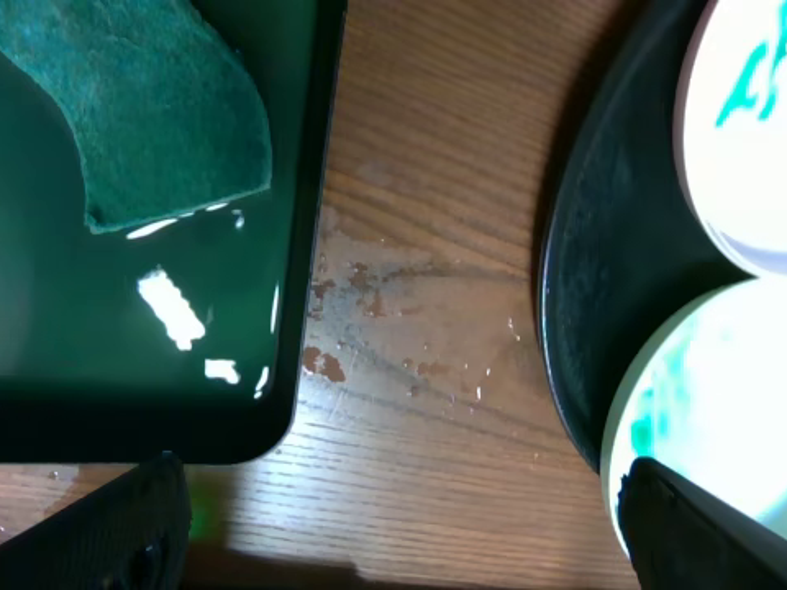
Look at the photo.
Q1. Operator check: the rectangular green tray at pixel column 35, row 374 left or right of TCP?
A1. left

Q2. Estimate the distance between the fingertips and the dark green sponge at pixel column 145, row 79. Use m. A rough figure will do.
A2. ~0.15m

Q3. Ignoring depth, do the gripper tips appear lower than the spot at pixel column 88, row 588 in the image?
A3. no

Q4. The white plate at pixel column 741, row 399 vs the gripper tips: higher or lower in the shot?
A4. higher

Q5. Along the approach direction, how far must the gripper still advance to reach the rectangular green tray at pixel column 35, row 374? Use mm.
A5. ~111mm

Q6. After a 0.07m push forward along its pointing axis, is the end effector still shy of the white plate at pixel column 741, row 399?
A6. yes

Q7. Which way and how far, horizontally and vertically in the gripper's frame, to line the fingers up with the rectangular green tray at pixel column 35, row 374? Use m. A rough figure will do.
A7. left 0.15m, down 0.05m

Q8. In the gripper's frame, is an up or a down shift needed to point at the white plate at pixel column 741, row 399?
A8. down

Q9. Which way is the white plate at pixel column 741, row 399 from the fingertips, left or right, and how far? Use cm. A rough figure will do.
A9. right 20cm

